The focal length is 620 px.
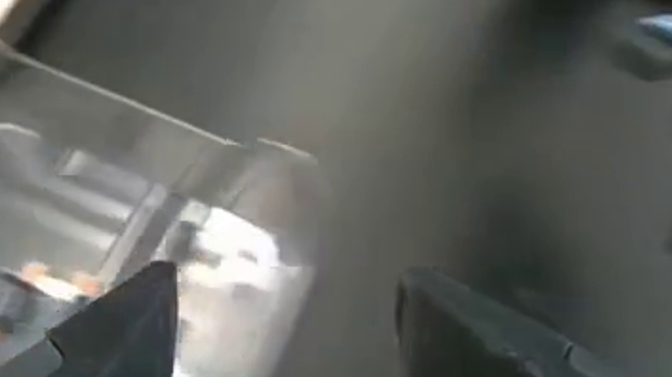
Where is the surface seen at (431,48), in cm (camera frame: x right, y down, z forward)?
(6.6, -10.1, 46.1)

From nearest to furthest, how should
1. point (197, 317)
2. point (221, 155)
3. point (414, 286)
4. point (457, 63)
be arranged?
1. point (414, 286)
2. point (197, 317)
3. point (221, 155)
4. point (457, 63)

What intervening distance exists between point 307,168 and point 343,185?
2.6 cm

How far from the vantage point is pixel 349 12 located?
1.518 ft

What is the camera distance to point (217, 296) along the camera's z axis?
1.201 ft

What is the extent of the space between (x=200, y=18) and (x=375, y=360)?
0.27m

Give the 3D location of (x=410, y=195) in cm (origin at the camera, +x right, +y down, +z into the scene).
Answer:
(4.6, 0.4, 41.5)

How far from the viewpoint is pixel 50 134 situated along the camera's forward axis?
0.39m

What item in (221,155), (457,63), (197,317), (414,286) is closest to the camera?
(414,286)

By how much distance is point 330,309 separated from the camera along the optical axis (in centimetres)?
37.8

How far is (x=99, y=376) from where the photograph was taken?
0.203 ft

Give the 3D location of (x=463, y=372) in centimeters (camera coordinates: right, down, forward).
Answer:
(1.6, 2.4, 8.4)

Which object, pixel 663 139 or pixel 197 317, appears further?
pixel 663 139

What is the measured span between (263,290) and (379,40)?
0.667 feet

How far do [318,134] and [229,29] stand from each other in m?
0.10

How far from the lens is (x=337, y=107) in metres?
0.43

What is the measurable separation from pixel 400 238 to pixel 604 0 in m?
0.26

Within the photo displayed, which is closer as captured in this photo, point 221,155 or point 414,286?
point 414,286

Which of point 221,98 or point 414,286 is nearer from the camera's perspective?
point 414,286

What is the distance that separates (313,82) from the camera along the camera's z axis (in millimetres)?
435

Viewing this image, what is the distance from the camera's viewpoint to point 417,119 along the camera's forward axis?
43.8 cm

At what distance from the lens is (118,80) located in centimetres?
41.1
